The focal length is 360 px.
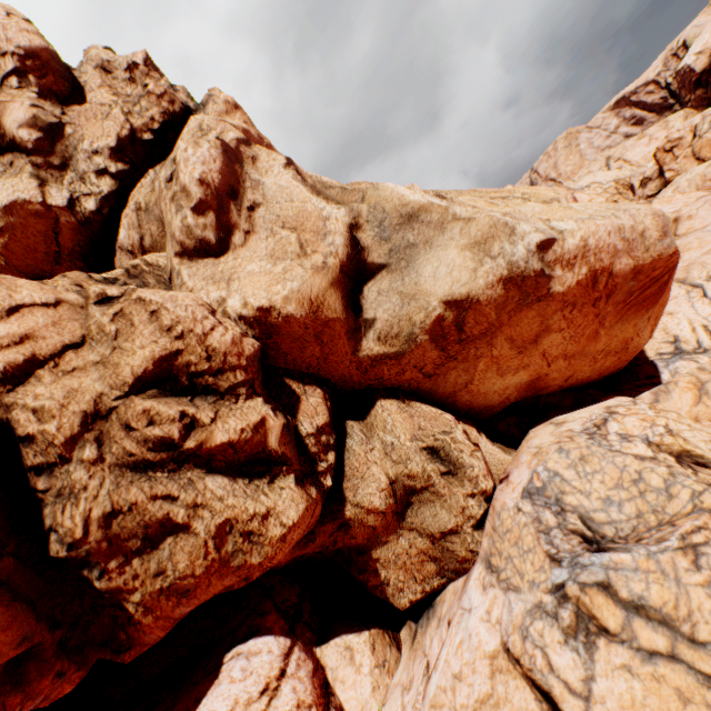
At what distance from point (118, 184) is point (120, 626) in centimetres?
1160

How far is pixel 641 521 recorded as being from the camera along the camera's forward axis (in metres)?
6.11

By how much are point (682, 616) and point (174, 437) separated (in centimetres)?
822

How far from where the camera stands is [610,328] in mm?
7781

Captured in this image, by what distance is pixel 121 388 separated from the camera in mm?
6398

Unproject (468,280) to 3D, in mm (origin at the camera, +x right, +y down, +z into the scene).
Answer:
(2179, -1449, 6871)

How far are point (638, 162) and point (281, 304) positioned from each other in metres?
77.8

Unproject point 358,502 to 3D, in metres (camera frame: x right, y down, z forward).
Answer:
(0.07, 3.51, 8.47)

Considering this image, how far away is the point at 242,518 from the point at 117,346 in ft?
13.0

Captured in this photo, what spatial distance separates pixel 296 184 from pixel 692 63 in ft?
312

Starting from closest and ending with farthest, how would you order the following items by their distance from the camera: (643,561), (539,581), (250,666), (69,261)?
(643,561), (539,581), (250,666), (69,261)

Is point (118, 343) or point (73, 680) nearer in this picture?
point (118, 343)

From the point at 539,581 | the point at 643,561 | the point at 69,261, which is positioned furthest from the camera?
the point at 69,261

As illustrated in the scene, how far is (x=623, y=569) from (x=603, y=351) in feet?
15.2

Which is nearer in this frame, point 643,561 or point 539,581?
point 643,561

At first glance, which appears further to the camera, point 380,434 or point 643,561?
point 380,434

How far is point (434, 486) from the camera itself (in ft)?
27.3

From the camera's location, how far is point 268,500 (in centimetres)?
695

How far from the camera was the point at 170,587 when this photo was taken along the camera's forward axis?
711cm

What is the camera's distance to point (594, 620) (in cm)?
534

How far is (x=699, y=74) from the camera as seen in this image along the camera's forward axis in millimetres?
62062

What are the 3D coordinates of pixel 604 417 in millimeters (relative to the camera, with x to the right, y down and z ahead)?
(5399, 1335, 7695)

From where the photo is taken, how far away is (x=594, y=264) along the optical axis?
653cm
